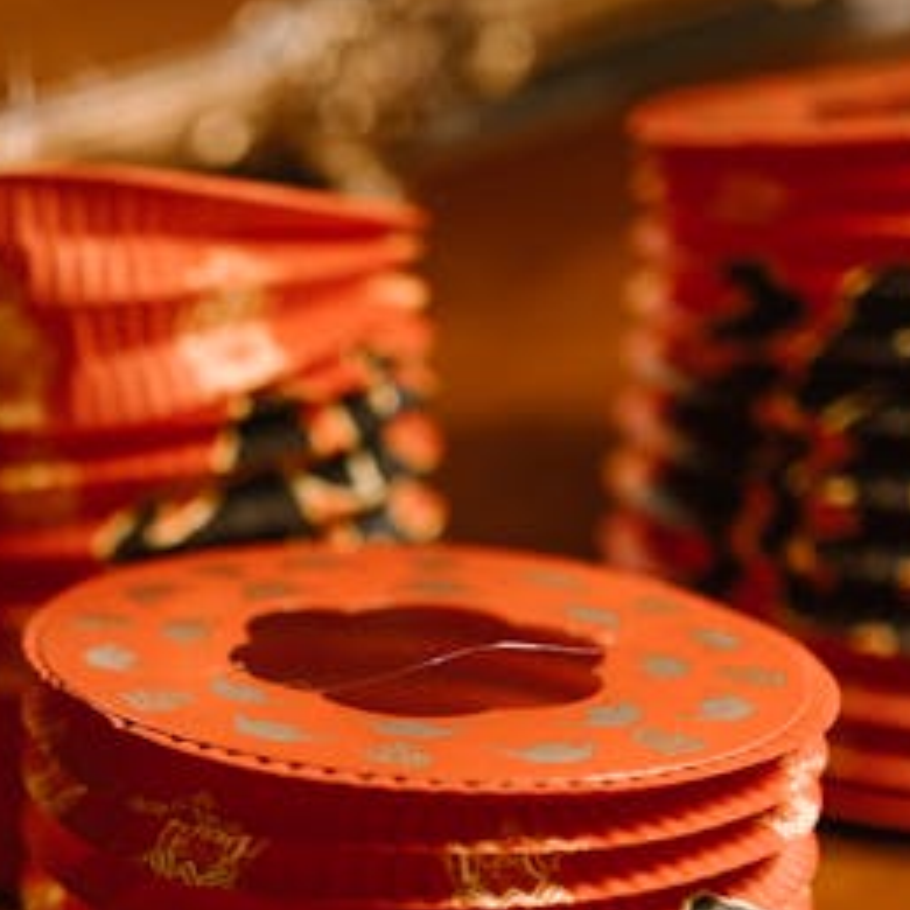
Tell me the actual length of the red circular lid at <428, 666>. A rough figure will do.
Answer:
15 centimeters
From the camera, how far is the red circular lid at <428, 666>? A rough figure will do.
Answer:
53 centimeters
